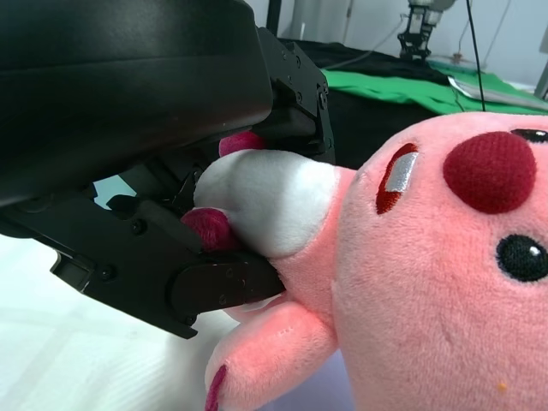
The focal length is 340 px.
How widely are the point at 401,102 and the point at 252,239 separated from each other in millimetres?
761

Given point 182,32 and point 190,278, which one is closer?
point 182,32

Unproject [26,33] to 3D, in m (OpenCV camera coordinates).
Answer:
(-0.039, -0.026, 0.052)

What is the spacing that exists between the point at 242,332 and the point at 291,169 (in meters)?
0.055

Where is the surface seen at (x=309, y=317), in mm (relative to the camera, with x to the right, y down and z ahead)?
(10, 35, 107)

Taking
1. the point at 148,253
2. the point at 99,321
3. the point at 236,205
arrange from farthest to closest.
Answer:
the point at 99,321, the point at 236,205, the point at 148,253

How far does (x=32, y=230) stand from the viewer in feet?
0.230

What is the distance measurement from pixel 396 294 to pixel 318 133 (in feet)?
0.259

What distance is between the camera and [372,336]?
0.271 feet

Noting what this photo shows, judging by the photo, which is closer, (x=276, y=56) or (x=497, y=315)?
(x=497, y=315)

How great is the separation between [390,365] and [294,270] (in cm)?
4.2

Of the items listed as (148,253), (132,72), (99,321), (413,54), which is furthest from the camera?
(413,54)

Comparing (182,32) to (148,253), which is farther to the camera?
(148,253)

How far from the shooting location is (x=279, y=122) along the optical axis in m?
0.121

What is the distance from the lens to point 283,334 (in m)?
0.103

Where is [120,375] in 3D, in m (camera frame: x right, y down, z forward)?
(-0.104, 0.112, 0.220)

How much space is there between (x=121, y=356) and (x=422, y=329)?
22.5 cm

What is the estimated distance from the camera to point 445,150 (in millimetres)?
84

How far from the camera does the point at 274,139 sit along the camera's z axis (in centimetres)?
13.9

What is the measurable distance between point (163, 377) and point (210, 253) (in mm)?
162

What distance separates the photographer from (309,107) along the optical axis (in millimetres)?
125

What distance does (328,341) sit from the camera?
0.104 meters

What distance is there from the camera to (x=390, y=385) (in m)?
0.078
